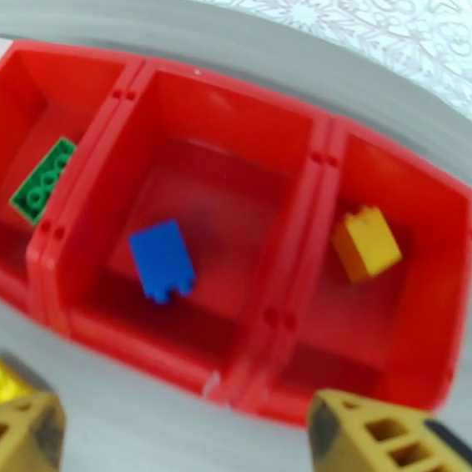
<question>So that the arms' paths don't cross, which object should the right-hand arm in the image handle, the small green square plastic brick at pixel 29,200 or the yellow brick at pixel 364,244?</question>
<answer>The yellow brick.</answer>
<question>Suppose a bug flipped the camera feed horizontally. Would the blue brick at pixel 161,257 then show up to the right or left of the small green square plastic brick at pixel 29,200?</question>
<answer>Left.</answer>
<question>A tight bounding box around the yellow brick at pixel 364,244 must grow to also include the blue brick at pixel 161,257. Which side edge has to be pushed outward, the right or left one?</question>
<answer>Left.</answer>
